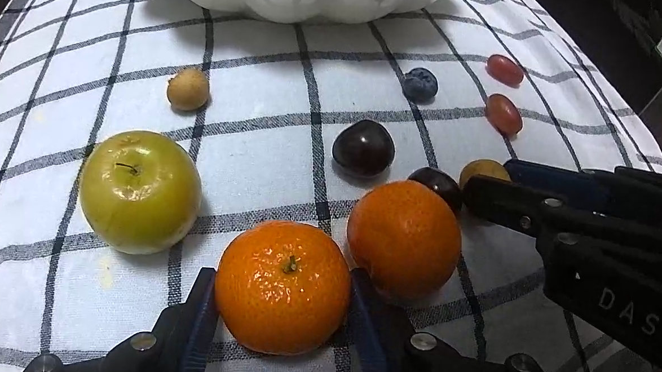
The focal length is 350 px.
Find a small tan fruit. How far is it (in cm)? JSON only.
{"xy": [188, 88], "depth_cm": 16.9}
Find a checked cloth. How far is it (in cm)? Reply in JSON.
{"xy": [61, 284], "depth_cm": 12.7}
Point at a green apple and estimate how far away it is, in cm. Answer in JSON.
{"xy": [140, 191], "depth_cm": 11.0}
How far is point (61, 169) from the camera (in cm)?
15.6
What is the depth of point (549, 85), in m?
0.211
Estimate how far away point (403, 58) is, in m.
0.214
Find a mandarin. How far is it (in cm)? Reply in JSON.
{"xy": [284, 301], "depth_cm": 9.5}
